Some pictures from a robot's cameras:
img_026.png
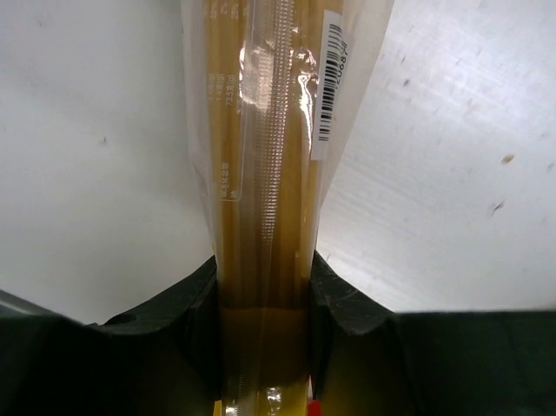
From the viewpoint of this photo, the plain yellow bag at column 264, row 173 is 10 centimetres away.
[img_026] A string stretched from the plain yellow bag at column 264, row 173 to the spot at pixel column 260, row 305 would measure 4 centimetres.
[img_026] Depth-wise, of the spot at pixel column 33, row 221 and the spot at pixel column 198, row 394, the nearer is the spot at pixel column 198, row 394.
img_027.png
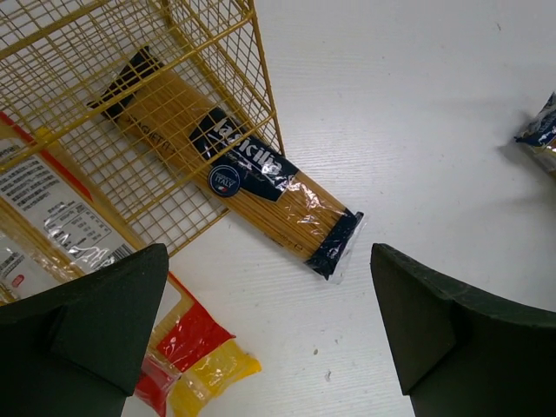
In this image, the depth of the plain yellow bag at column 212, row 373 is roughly 30 centimetres.
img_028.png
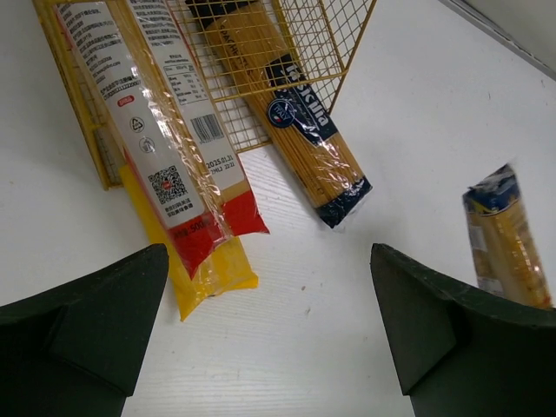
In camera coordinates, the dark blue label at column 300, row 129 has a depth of 37 centimetres.
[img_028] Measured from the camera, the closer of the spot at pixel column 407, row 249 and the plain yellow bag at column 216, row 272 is the plain yellow bag at column 216, row 272.
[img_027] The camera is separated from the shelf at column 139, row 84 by 22 centimetres.
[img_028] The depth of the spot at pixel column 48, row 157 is 30 centimetres.
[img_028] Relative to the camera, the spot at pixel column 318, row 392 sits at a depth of 38 centimetres.
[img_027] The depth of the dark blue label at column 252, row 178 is 32 centimetres.
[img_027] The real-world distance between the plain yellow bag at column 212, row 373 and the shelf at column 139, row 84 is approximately 24 centimetres.
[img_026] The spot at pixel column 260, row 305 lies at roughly 11 centimetres from the camera.
